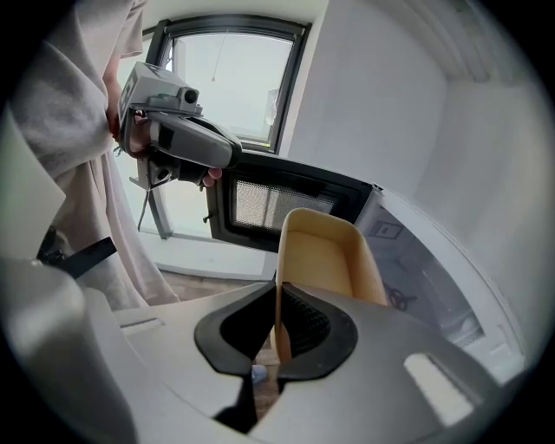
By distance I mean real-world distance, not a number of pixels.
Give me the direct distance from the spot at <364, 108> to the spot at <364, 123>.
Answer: 7.2 centimeters
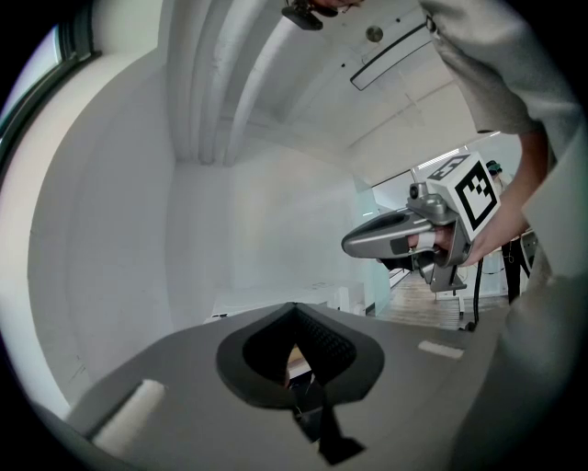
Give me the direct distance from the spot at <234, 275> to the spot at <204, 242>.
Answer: 36.9 centimeters
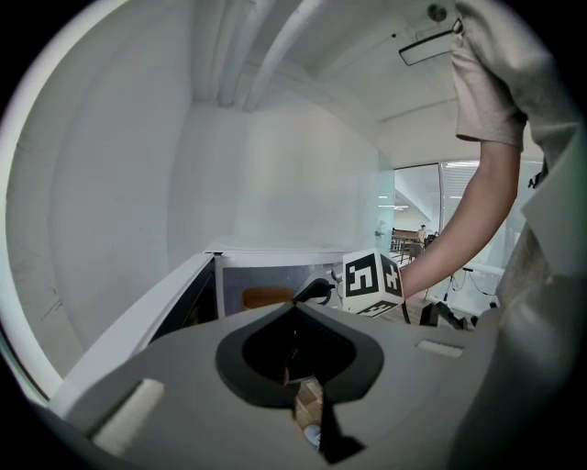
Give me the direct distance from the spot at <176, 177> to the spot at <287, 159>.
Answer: 95.4 centimeters
